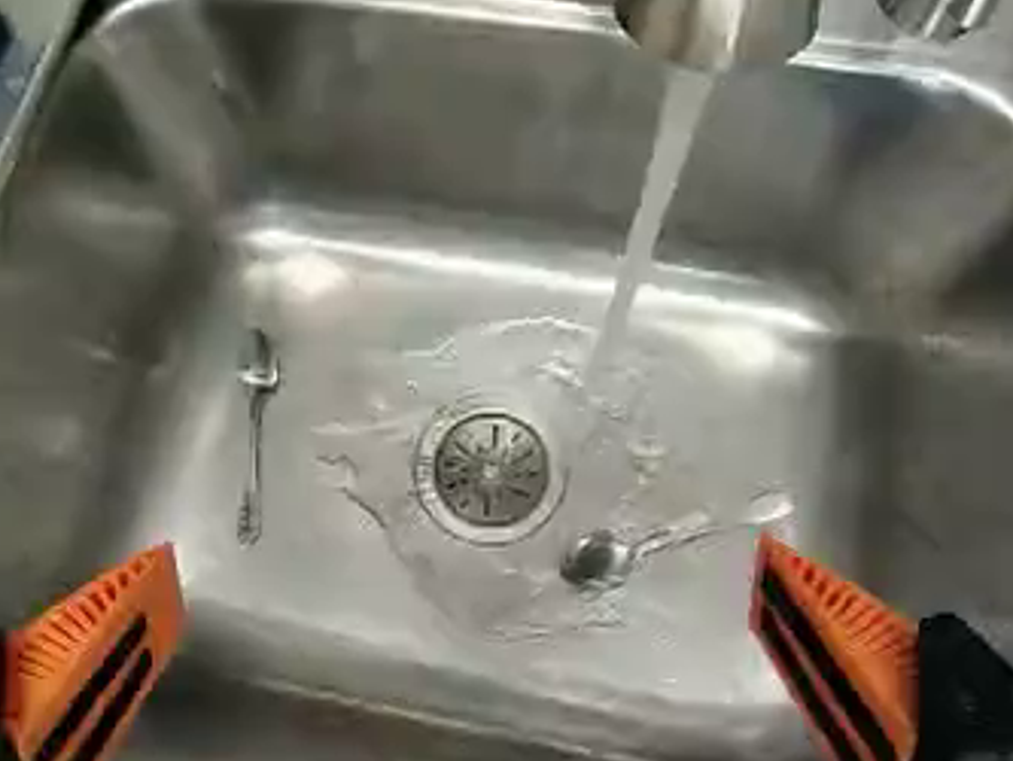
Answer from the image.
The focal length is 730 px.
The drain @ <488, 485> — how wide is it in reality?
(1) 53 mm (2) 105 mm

(2)

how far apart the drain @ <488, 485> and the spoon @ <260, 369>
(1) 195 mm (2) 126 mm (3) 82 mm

(1)

